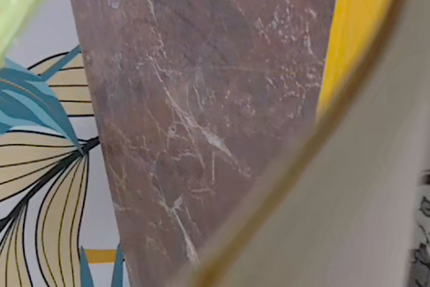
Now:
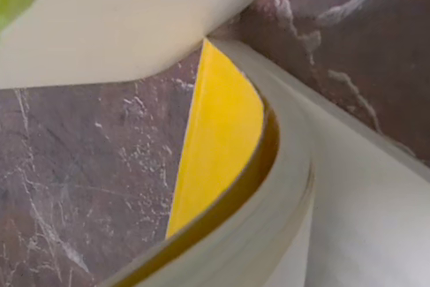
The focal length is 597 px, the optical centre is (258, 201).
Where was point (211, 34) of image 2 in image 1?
out of view
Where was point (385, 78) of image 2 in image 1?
out of view
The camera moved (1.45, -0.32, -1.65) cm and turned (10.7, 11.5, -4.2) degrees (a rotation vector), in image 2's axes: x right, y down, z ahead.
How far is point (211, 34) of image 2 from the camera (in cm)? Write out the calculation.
Match in image 1: out of view, so can't triangulate
Depth by eye ≈ 19.6 cm
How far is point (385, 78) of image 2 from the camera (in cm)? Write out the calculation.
Match in image 1: out of view, so can't triangulate
Depth by eye ≈ 15.2 cm
